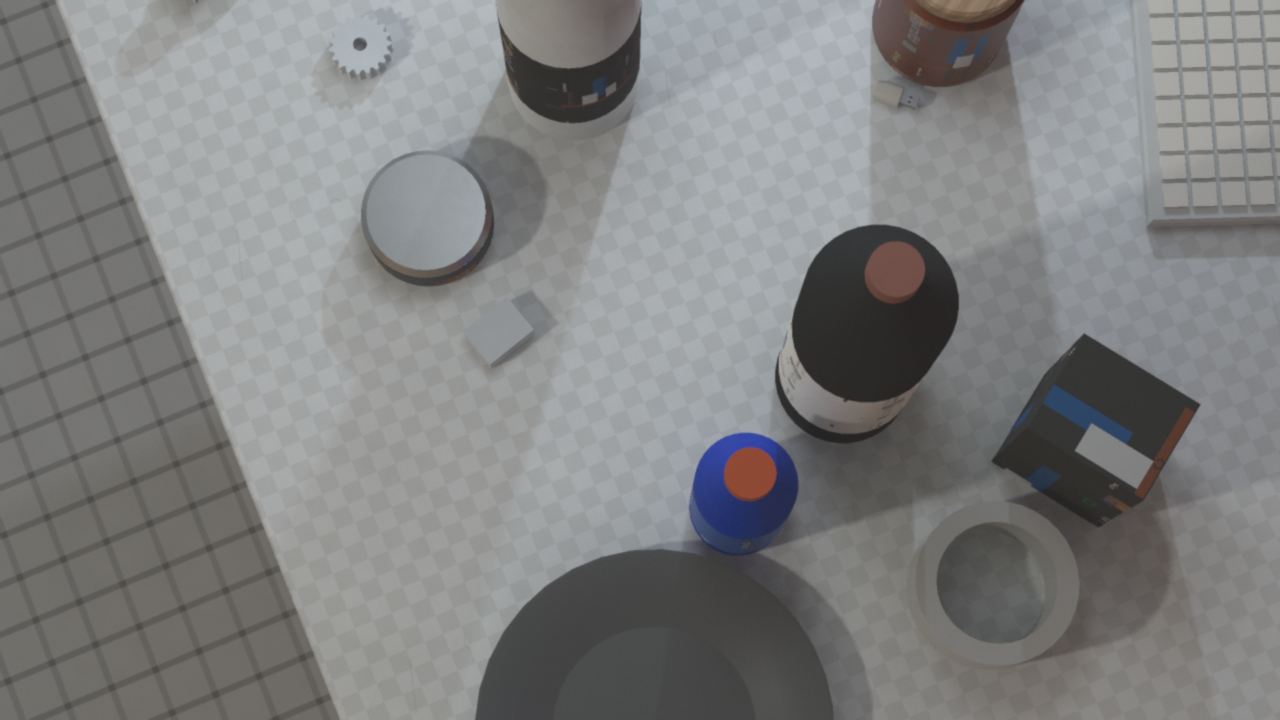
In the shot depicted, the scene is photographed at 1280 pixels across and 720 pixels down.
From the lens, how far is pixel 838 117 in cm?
157.3

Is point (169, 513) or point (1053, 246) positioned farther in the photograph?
point (169, 513)

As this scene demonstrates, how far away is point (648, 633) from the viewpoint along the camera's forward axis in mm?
1503

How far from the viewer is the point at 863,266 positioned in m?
1.261

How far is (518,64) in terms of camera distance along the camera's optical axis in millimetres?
1452

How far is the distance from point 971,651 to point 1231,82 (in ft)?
1.385

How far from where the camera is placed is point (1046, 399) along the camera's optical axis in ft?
4.592

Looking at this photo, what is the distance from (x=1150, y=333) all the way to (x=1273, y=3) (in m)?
0.239

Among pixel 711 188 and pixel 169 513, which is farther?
pixel 169 513

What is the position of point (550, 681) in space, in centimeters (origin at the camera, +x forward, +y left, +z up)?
(149.4, 5.7, -20.4)

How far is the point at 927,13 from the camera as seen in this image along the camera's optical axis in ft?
4.782

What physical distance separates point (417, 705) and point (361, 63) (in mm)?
424

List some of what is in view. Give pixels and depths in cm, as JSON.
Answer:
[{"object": "bottle", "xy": [864, 332], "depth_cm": 127.5}]

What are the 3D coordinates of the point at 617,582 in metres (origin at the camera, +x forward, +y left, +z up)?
(1.498, 0.014, -0.141)

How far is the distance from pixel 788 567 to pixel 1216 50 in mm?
447

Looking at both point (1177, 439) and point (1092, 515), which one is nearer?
point (1177, 439)

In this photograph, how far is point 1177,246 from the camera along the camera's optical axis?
1.557m

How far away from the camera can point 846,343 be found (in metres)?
1.288
